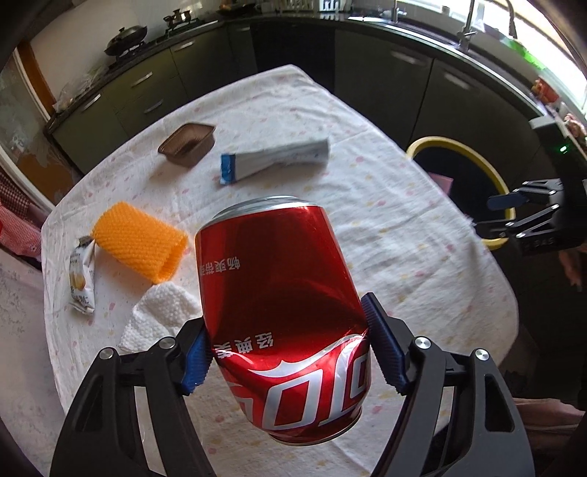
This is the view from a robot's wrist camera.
Range to the dented red aluminium can at (281, 293), in m?
0.085 meters
What depth does the camera see pixel (409, 292) at, in m?
0.174 meters
What's the straight distance from pixel (251, 368) over to the dented red aluminium can at (281, 293), in m?
0.032 meters
How far is pixel (249, 354) to pixel (343, 396), in m?
0.040 meters
